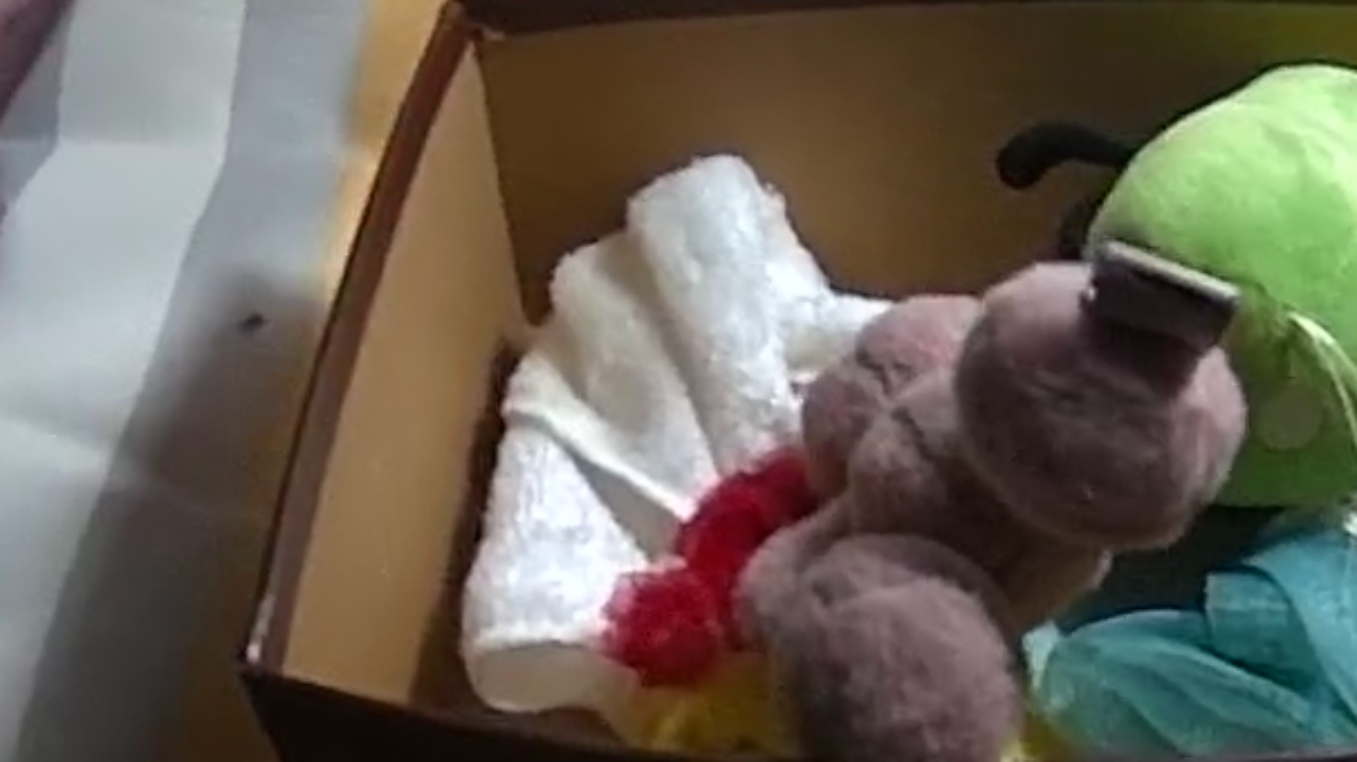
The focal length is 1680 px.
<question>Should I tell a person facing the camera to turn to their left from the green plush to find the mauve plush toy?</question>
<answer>No</answer>
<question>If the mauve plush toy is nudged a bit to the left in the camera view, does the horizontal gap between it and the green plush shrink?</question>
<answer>No</answer>
